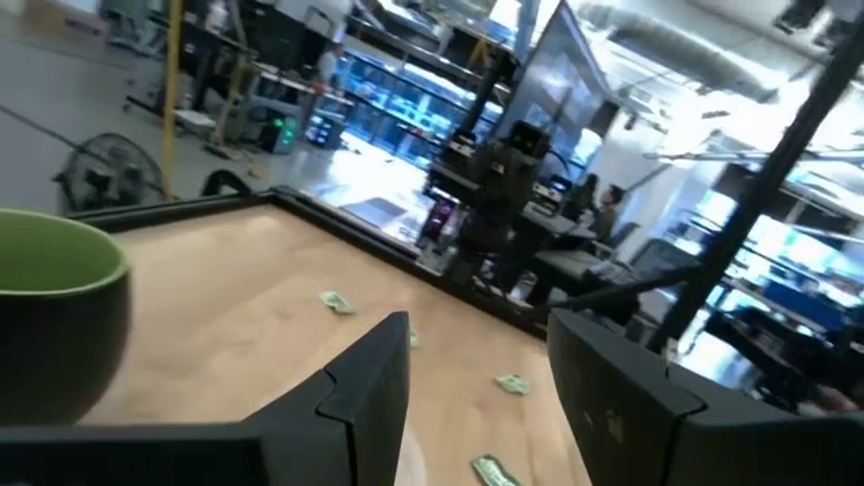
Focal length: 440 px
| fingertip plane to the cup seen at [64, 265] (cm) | 13 |
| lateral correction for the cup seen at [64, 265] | left |
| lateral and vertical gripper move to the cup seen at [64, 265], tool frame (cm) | left 22, down 4 |
